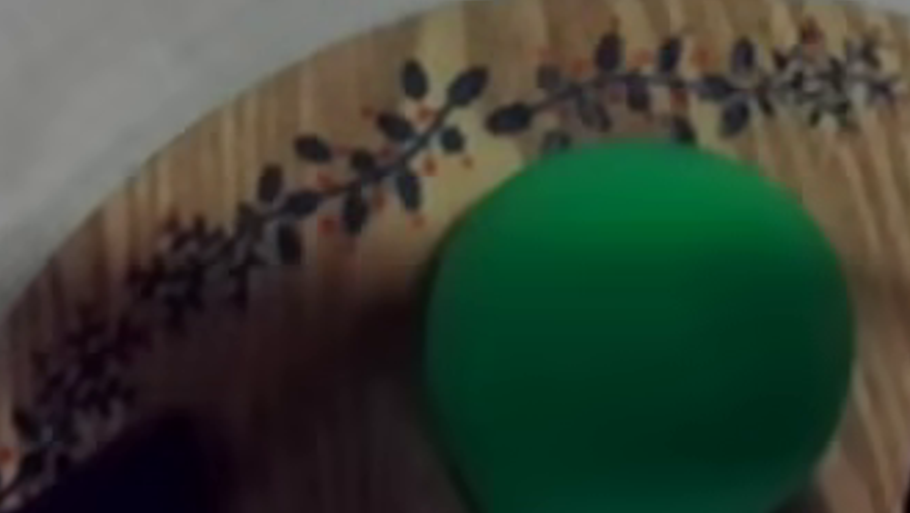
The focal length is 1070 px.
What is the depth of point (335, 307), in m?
0.21
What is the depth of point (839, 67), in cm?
21.6
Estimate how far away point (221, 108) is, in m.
0.22
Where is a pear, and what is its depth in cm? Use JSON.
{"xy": [632, 370], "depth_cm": 17.1}
